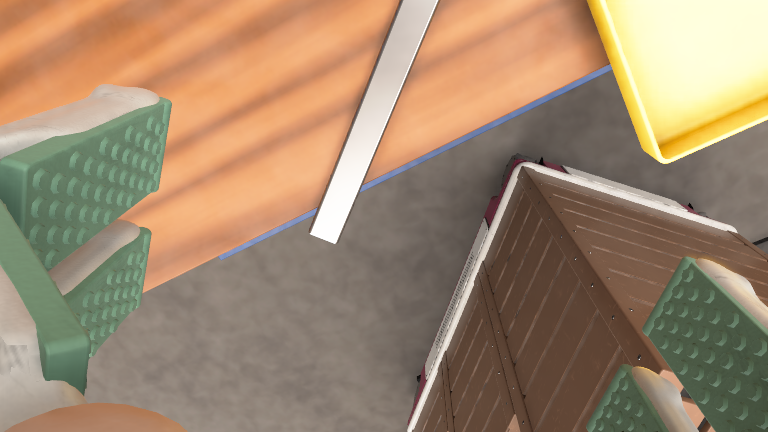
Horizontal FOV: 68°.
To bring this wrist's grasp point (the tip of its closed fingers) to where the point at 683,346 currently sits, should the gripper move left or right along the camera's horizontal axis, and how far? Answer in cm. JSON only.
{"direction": "right", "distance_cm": 5.7}

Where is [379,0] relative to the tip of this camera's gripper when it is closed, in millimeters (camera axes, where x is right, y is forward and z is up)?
(-7, 296, 176)

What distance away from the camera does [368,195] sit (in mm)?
1393

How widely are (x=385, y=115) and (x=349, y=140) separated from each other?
1.41 inches

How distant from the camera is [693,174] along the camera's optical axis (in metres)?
1.336

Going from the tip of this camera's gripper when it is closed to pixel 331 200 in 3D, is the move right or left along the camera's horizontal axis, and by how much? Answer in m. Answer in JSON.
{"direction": "left", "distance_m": 0.048}

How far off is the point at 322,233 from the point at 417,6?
20.1cm

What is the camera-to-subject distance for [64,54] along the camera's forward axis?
1.476 ft

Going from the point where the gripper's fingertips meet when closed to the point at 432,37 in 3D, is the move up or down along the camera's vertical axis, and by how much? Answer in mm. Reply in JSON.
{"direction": "up", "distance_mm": 151}

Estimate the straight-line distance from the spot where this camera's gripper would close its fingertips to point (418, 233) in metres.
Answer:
1.301

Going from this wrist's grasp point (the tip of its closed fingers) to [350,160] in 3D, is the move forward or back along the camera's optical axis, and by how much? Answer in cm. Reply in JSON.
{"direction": "forward", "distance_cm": 33.6}

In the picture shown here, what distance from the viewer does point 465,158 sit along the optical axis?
4.417ft

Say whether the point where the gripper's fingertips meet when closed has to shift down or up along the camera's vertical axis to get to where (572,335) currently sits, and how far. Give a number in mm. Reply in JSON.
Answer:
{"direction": "down", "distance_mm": 141}

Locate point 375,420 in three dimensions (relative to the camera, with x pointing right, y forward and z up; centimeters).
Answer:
(-2.5, 166.4, -60.1)

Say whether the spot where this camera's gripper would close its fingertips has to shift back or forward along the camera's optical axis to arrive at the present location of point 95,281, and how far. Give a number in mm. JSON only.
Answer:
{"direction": "back", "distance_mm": 24}

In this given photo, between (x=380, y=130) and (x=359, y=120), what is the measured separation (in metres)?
0.019

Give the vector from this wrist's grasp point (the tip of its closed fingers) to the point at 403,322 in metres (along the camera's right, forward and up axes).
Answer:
(0.049, 1.402, -0.273)

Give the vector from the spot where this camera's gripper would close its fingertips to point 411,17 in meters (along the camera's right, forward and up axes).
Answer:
(0.016, 0.292, 0.162)

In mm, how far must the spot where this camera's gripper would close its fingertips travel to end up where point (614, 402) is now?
58

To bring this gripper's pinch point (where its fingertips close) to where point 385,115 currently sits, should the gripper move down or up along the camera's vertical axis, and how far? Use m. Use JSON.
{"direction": "up", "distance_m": 0.094}
